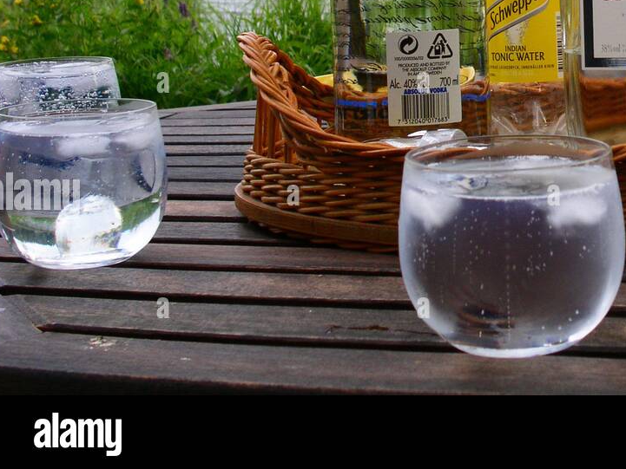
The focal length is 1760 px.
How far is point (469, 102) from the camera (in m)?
1.01
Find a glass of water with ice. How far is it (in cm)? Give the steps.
Position in the image: (510, 240)
Edge pixels: (398, 237), (623, 243)
Span in the image = sqrt((623 - 398)^2 + (243 - 237)^2) = 225 px
Physical span: about 10.1 cm
Distance = focal length * physical span / span in the image = 1760 * 10.1 / 225 = 79.0 cm
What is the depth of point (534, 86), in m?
1.07
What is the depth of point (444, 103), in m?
0.98
